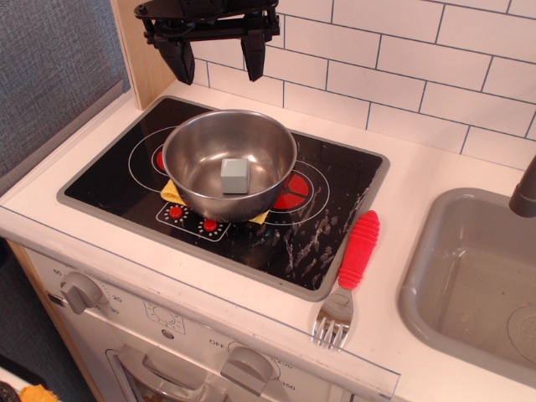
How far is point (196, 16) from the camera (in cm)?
35.3
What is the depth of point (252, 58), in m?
0.382
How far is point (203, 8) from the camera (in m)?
0.347
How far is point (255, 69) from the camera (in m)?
0.393
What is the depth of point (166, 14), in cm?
35.9
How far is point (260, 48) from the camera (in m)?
0.373
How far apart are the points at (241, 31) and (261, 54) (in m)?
0.022
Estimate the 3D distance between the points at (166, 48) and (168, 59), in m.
0.011
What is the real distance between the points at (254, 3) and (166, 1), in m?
0.065
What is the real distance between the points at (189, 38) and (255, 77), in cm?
5.9
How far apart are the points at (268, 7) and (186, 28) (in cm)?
6.6
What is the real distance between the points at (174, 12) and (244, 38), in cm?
5.2
